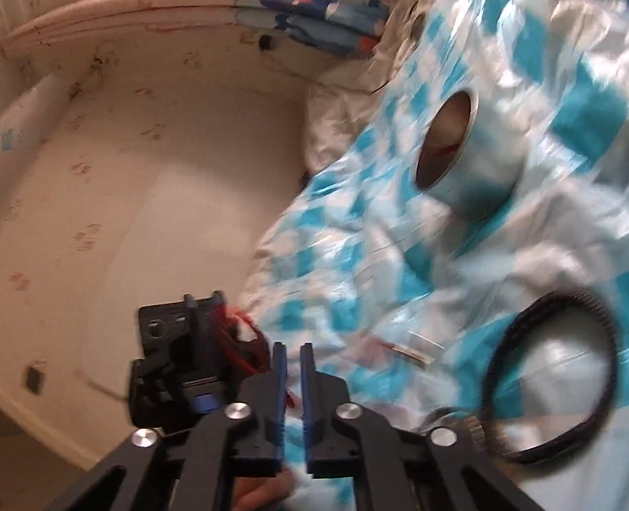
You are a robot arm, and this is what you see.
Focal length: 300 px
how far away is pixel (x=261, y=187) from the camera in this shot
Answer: 1028 mm
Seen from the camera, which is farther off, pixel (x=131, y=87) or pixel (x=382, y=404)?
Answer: pixel (x=131, y=87)
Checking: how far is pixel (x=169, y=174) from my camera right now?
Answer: 990 mm
